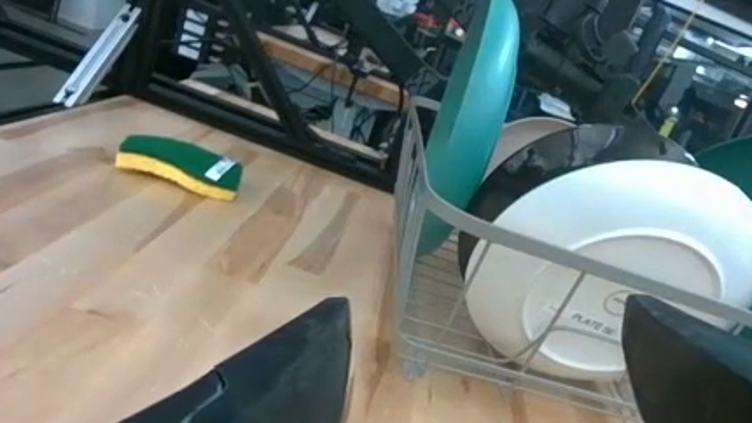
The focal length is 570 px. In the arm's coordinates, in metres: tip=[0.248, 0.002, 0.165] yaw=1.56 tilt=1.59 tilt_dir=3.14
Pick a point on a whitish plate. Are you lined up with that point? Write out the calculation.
Whitish plate: pixel (630, 266)
Spot straight below the gripper: below the picture
Offset right in the picture ~ 0.129 m
Offset up in the picture ~ 0.235 m
Picture right, in the arm's axes = (cos(yaw), sin(yaw)) = (cos(1.56), sin(1.56)) = (0.011, 1.000)
Picture up, in the arm's axes = (-sin(yaw), cos(yaw)) = (-1.000, 0.011)
Move = offset right * picture right + offset up * picture up = 0.129 * (0.011, 1.000) + 0.235 * (-1.000, 0.011) = (-0.234, 0.132) m
New position = tip + move = (0.248, 0.002) + (-0.234, 0.132) = (0.014, 0.134) m
Distance to move = sqrt((-0.234)**2 + 0.132**2) = 0.269 m
Lined up (within 0.02 m)? 0.269 >= 0.02, so no
